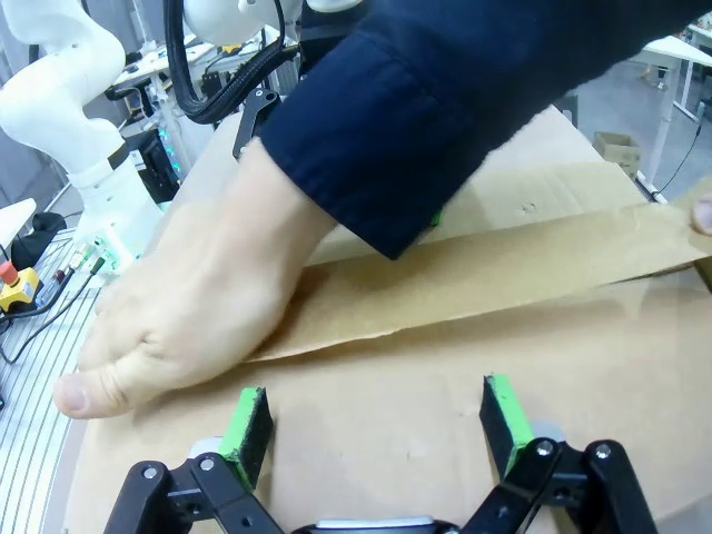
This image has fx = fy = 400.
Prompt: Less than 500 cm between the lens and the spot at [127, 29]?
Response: yep

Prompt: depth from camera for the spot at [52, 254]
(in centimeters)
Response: 72 cm

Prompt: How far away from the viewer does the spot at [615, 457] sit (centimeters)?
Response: 8 cm

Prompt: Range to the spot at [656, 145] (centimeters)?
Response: 164 cm

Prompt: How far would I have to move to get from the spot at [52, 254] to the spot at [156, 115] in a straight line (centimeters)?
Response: 153 cm

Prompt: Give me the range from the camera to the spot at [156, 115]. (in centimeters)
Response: 193 cm

